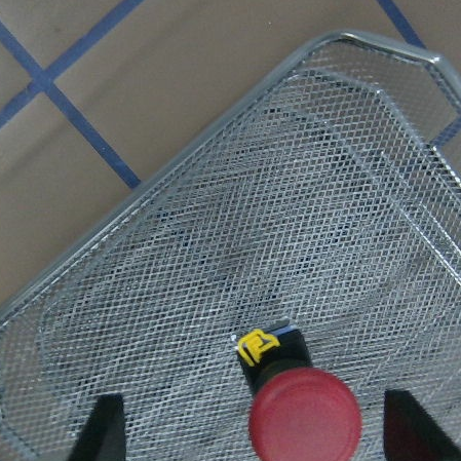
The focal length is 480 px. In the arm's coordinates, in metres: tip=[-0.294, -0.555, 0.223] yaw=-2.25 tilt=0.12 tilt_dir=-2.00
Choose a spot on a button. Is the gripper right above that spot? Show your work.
Button: pixel (301, 417)
Spot straight below the gripper: (202, 290)
Error right in the image ≈ 0.020 m
Error up in the image ≈ -0.009 m
Image right, in the arm's axes = (cos(yaw), sin(yaw)) = (cos(-2.25), sin(-2.25)) = (-0.628, -0.778)
Image up, in the arm's axes = (-sin(yaw), cos(yaw)) = (0.778, -0.628)
Move = error right × image right + error up × image up = 0.020 × (-0.628, -0.778) + (-0.009) × (0.778, -0.628) = (-0.020, -0.010) m
New position = tip + move = (-0.294, -0.555) + (-0.020, -0.010) = (-0.314, -0.565) m
Distance to move = √((-0.020)² + (-0.010)²) = 0.022 m
Lined up (within 0.02 m)? 0.022 ≥ 0.02, so no
